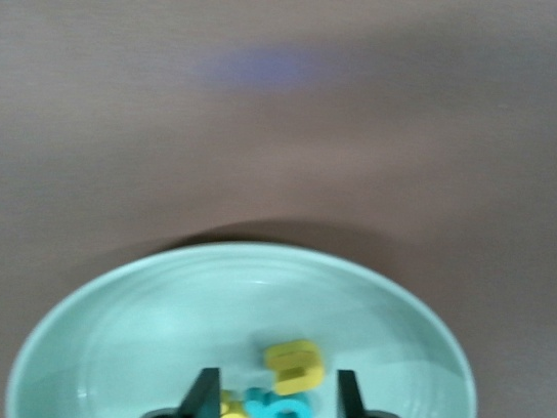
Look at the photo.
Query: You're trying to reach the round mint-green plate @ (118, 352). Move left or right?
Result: left
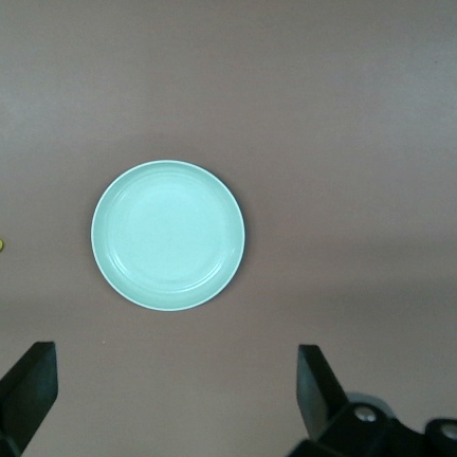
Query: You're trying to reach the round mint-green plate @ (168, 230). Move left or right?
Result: left
